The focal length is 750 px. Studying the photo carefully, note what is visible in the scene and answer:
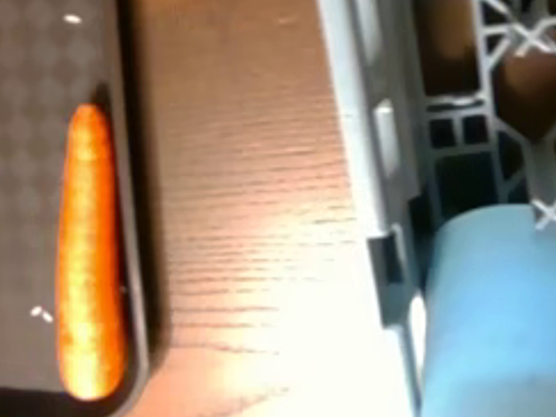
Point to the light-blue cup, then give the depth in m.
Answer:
(522, 356), 0.225 m

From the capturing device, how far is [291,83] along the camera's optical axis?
0.325m

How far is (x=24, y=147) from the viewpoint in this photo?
371 millimetres

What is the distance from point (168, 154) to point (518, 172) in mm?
159

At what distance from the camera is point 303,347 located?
36.4cm

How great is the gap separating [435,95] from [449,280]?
84 millimetres

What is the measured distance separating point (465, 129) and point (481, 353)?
0.338 feet

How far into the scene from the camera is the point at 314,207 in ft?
1.116

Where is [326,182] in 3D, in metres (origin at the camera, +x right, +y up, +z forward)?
(0.023, 0.012, 0.335)

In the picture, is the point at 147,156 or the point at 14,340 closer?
the point at 147,156

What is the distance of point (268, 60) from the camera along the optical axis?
0.325m

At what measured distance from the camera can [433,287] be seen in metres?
0.260

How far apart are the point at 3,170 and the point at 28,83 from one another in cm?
4.6

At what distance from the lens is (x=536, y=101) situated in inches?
11.42

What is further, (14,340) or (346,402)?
(14,340)

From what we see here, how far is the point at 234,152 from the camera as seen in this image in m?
0.342

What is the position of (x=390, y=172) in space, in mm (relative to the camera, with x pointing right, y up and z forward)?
(37, 12, 239)

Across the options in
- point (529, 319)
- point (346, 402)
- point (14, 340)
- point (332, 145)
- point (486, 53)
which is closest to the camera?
point (529, 319)
